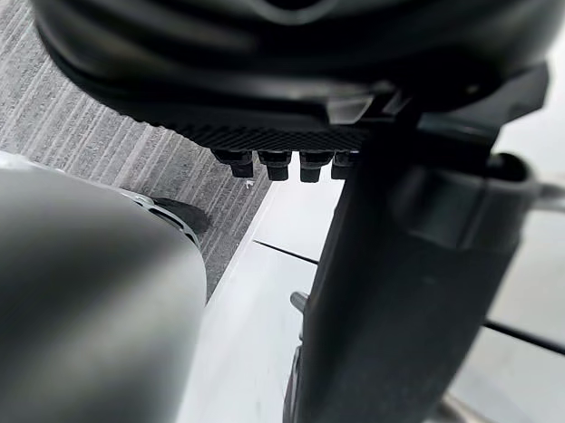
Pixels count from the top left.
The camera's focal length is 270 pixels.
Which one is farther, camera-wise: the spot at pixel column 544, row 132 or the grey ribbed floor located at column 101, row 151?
the grey ribbed floor located at column 101, row 151
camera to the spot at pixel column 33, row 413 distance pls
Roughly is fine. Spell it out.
three inches
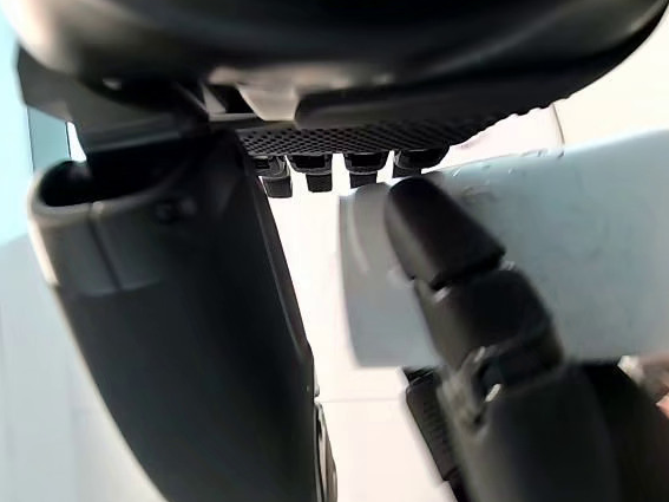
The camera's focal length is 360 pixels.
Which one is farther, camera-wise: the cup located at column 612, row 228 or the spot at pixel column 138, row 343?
the cup located at column 612, row 228
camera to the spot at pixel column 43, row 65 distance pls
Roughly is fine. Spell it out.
two inches
